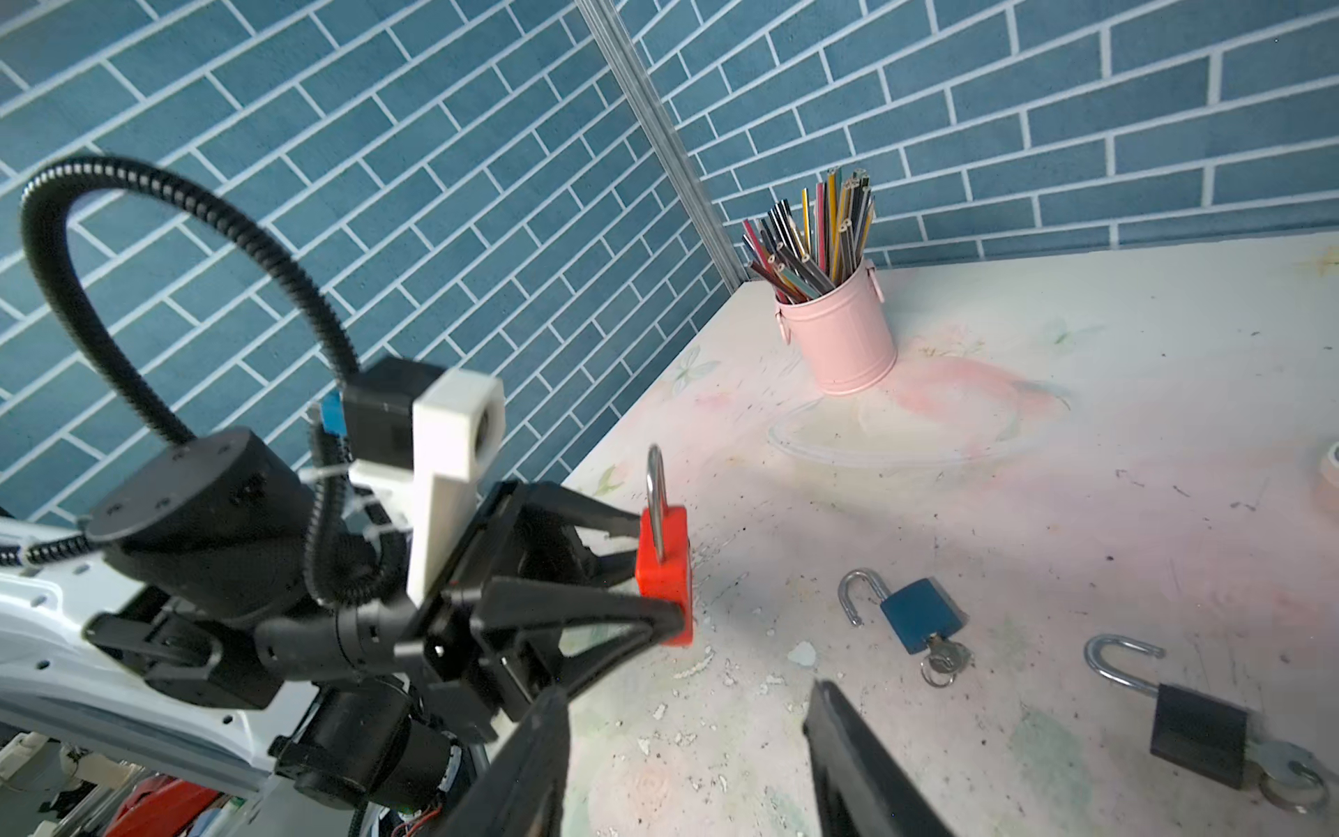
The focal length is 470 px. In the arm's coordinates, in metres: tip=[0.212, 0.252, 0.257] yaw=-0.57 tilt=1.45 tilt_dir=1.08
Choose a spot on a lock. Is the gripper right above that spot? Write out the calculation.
Lock: pixel (670, 552)
Going straight down, the gripper lands: below the image
Offset right in the image ≈ -0.030 m
Offset up in the image ≈ 0.087 m
Image right, in the arm's axes = (cos(yaw), sin(yaw)) = (cos(-0.57), sin(-0.57)) = (0.842, -0.540)
Image up, in the arm's axes = (-sin(yaw), cos(yaw)) = (0.540, 0.842)
Move = offset right · image right + offset up · image up = -0.030 · (0.842, -0.540) + 0.087 · (0.540, 0.842) = (0.022, 0.089) m
New position = tip + move = (0.212, 0.252) + (0.022, 0.089) = (0.234, 0.341) m
Length of the move = √(0.022² + 0.089²) = 0.092 m
Lined up (within 0.02 m)? 0.092 ≥ 0.02, so no
